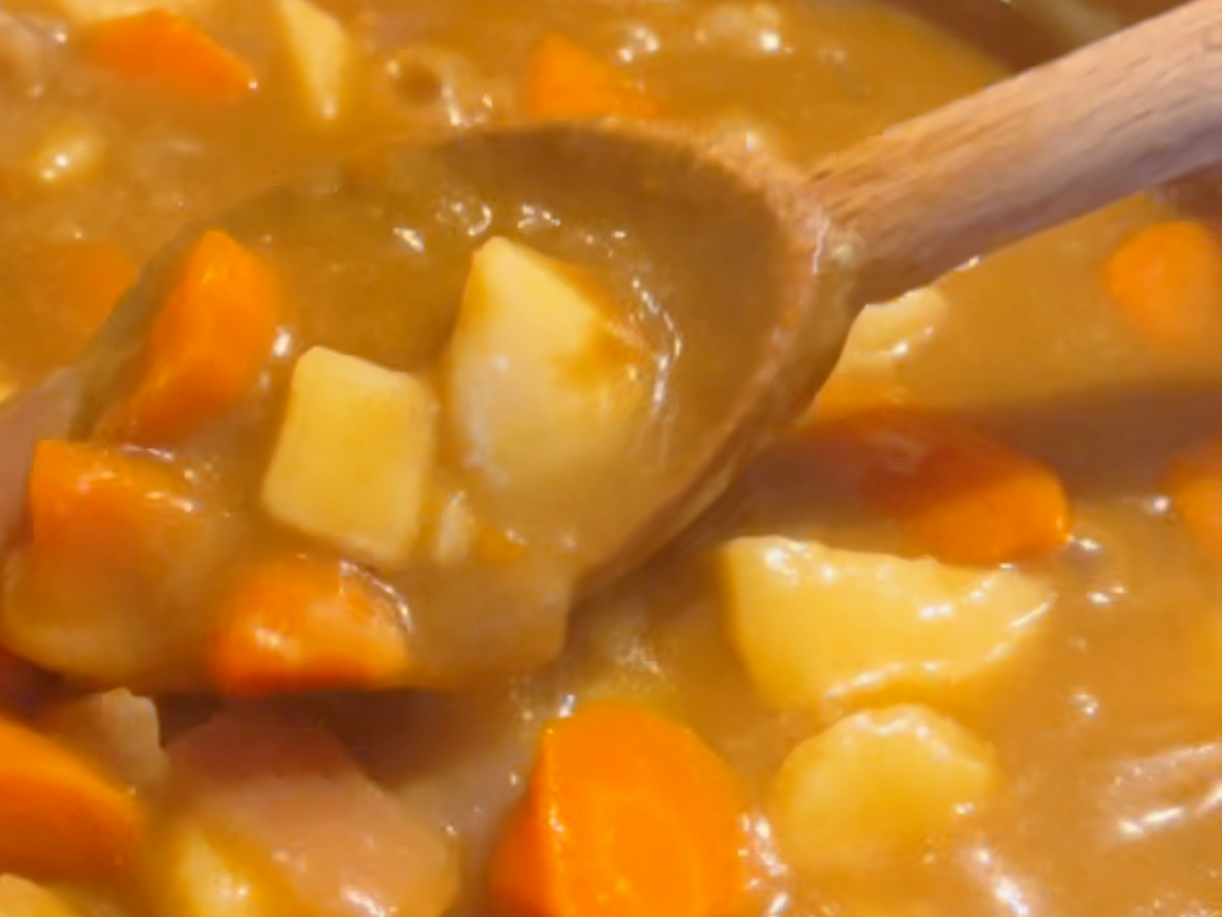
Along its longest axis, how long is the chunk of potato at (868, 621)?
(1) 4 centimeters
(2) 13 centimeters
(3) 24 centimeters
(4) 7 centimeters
(1)
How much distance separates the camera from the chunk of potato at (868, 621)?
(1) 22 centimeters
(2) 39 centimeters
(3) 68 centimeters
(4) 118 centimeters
(2)
